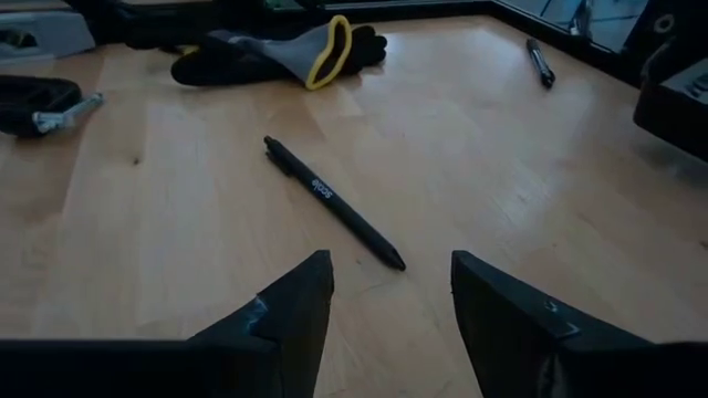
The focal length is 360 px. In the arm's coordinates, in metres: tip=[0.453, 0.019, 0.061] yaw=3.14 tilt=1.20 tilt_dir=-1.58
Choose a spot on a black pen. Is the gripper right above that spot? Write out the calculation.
Black pen: pixel (331, 205)
Where the gripper would land: (379, 361)
Error right in the image ≈ -0.025 m
Error up in the image ≈ 0.092 m
Image right, in the arm's axes = (cos(yaw), sin(yaw)) = (cos(3.14), sin(3.14)) = (-1.000, 0.002)
Image up, in the arm's axes = (-sin(yaw), cos(yaw)) = (-0.002, -1.000)
Move = error right × image right + error up × image up = -0.025 × (-1.000, 0.002) + 0.092 × (-0.002, -1.000) = (0.025, -0.092) m
New position = tip + move = (0.453, 0.019) + (0.025, -0.092) = (0.478, -0.073) m
Distance to move = √(0.025² + (-0.092)²) = 0.095 m
Lined up (within 0.02 m)? 0.095 ≥ 0.02, so no
